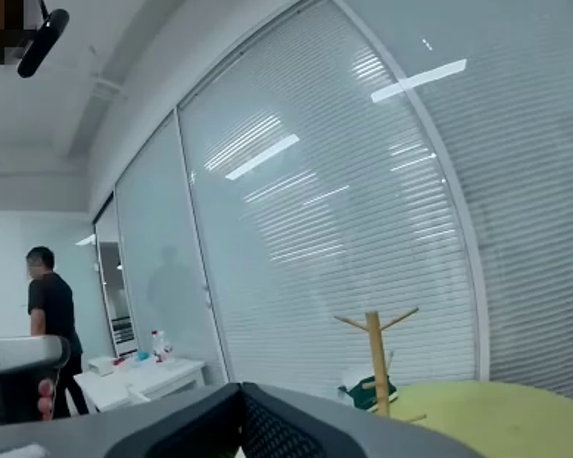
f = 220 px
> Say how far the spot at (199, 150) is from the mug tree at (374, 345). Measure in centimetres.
122.2 centimetres
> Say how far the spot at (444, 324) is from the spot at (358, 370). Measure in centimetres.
30.6 centimetres
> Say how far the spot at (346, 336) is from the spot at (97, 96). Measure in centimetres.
290.5 centimetres
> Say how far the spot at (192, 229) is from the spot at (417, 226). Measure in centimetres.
103.0 centimetres
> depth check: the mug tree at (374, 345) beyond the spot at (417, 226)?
No
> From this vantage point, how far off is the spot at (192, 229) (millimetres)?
1139 millimetres
